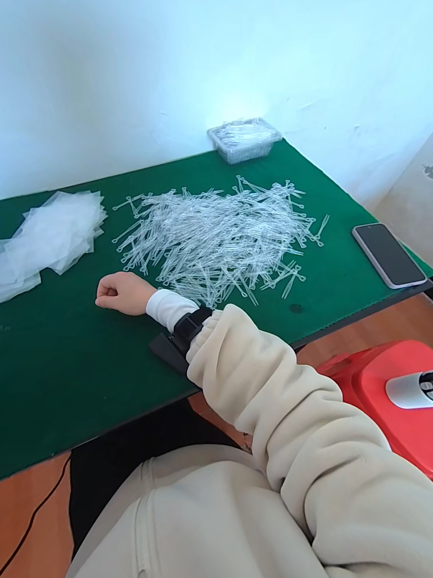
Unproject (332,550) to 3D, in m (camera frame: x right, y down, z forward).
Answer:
(0.083, 0.186, 0.159)

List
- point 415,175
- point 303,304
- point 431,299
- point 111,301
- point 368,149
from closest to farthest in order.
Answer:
point 111,301 → point 303,304 → point 368,149 → point 415,175 → point 431,299

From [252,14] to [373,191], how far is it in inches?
36.21

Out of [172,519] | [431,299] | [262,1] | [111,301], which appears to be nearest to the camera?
[172,519]

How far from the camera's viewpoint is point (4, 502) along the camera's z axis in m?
0.89

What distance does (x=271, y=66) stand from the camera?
642 millimetres

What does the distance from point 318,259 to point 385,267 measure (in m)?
0.13

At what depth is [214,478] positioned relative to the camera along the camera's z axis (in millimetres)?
251

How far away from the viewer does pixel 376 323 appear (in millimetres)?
1138

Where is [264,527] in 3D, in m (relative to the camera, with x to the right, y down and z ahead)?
(0.043, 0.213, 0.200)

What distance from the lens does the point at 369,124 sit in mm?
829

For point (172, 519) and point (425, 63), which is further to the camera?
point (425, 63)

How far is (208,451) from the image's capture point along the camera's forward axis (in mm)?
425

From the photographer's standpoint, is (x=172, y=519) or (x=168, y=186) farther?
(x=168, y=186)

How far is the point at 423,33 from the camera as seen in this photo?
64.8cm

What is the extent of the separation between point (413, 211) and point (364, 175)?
383 millimetres

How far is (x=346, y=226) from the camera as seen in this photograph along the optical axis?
1.666 feet

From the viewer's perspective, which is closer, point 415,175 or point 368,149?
point 368,149

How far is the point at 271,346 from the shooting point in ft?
0.98

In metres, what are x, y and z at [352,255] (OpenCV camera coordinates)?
(0.288, -0.072, 0.473)

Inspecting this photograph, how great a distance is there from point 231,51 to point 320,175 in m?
0.43

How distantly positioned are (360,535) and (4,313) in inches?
22.55

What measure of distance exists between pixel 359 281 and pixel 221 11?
2.502 feet
